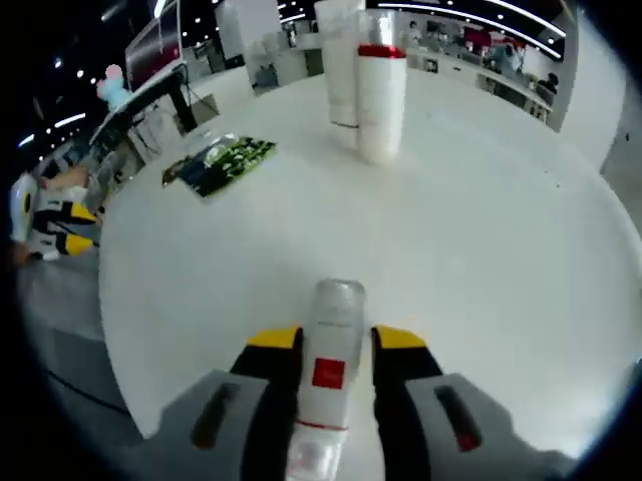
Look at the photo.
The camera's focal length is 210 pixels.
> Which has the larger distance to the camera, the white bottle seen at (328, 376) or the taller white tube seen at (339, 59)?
taller white tube
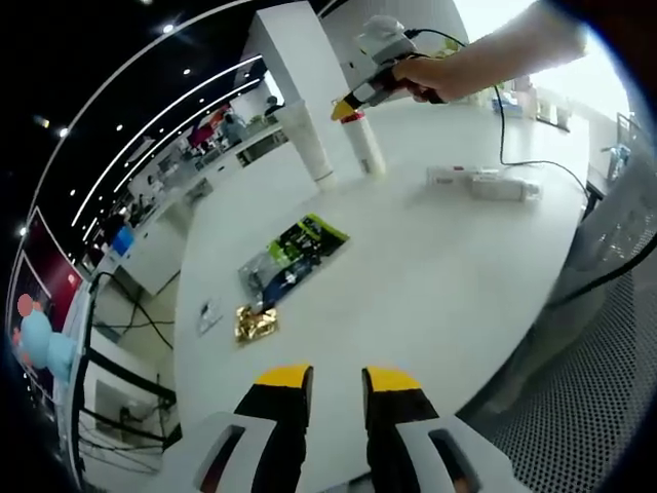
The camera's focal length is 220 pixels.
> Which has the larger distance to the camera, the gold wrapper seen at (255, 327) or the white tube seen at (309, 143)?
white tube
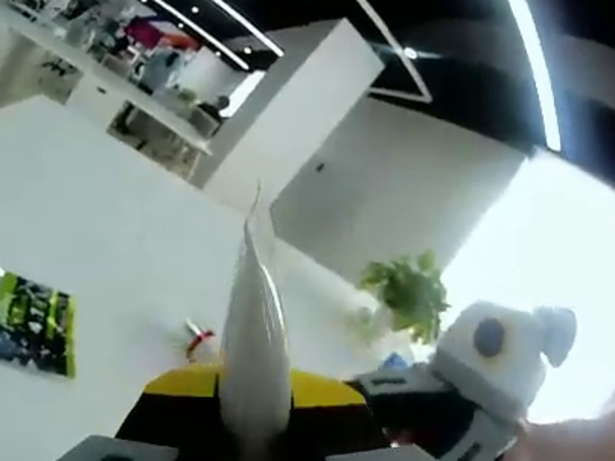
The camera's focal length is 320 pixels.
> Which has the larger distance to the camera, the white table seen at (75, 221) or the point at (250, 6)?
point at (250, 6)
